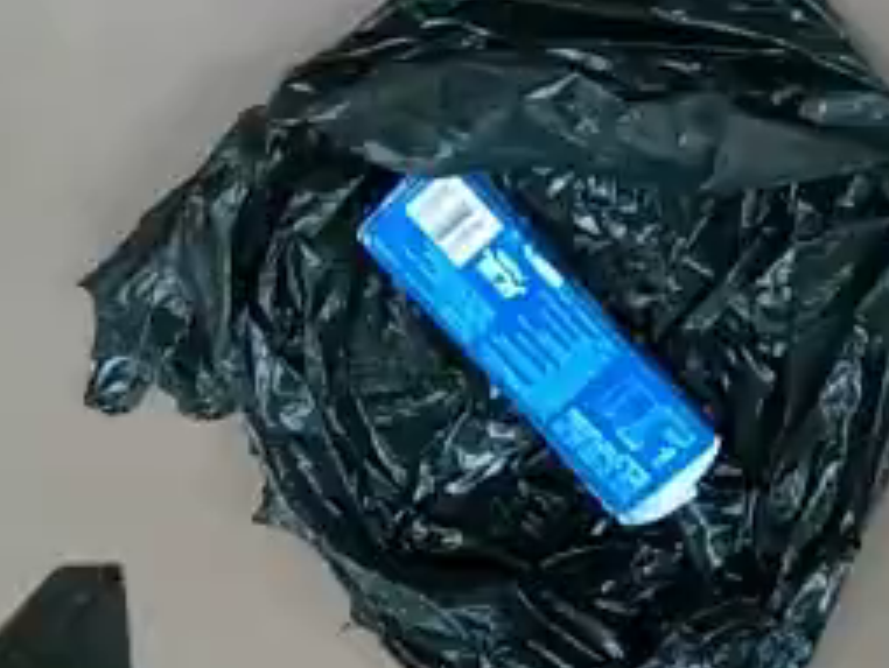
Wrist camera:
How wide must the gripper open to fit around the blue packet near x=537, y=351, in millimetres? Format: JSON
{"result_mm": 59}
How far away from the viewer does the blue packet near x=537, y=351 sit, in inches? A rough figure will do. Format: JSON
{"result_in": 23}
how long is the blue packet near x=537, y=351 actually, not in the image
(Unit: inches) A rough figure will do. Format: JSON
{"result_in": 7}
